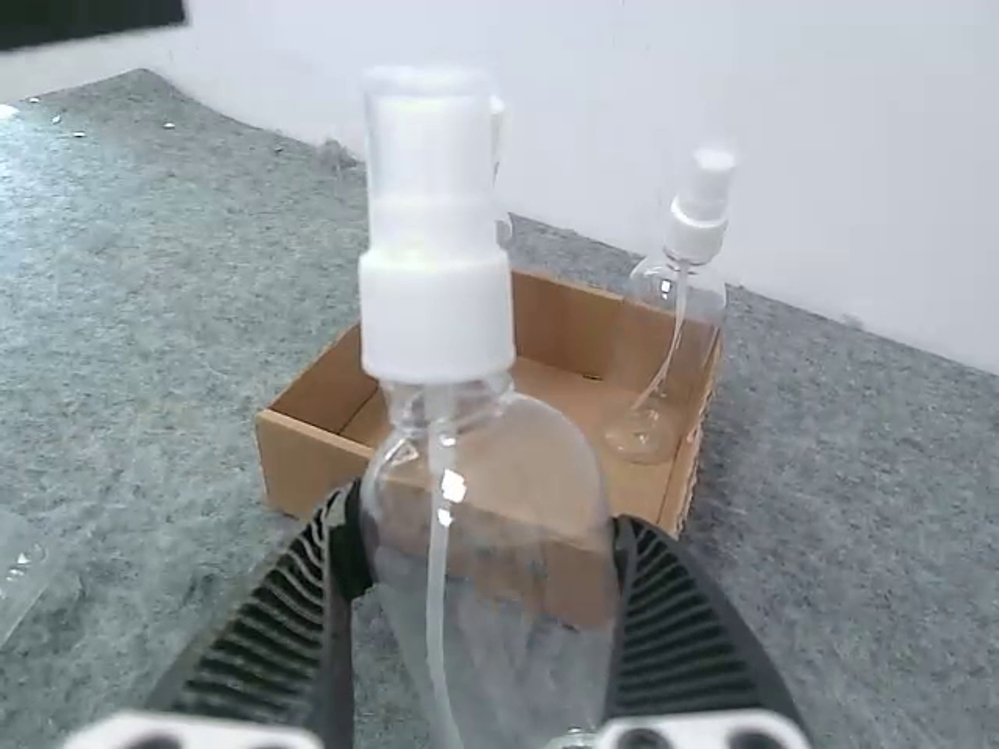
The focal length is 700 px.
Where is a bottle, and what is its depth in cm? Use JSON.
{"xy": [671, 319], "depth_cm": 29.4}
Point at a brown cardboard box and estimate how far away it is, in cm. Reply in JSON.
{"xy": [345, 397], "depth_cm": 32.2}
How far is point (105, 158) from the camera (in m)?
0.536
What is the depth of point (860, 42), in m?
0.376
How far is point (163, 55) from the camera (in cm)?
63.1
